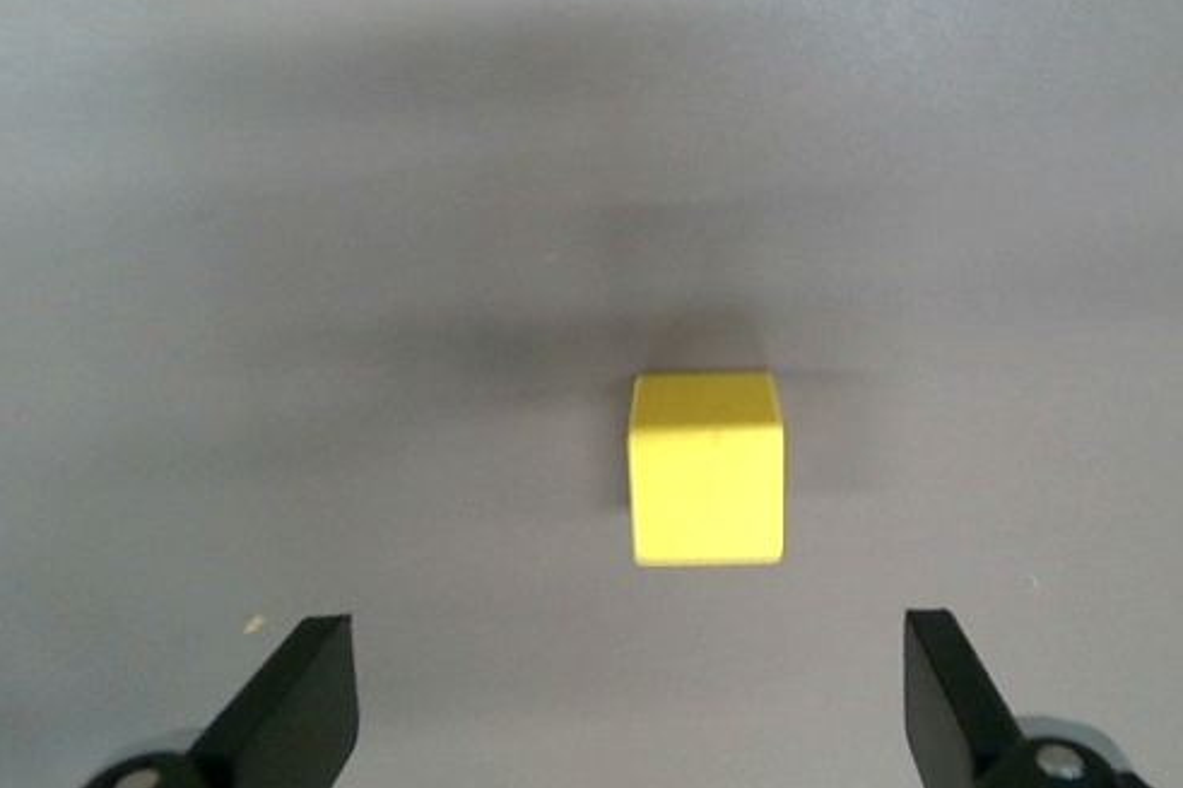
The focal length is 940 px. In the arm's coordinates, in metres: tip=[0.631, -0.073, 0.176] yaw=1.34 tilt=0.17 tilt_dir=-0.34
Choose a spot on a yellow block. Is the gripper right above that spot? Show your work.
Yellow block: pixel (704, 430)
Going straight down, the gripper lands at: (666, 313)
Gap right in the picture ≈ 0.013 m
Gap up in the picture ≈ -0.026 m
Picture right, in the arm's axes = (cos(yaw), sin(yaw)) = (cos(1.34), sin(1.34)) = (0.229, 0.973)
Picture up, in the arm's axes = (-sin(yaw), cos(yaw)) = (-0.973, 0.229)
Move = gap right · picture right + gap up · picture up = 0.013 · (0.229, 0.973) + (-0.026) · (-0.973, 0.229) = (0.028, 0.007) m
New position = tip + move = (0.631, -0.073) + (0.028, 0.007) = (0.659, -0.066) m
Distance to move = √(0.028² + 0.007²) = 0.029 m
Lined up (within 0.02 m)? 0.029 ≥ 0.02, so no
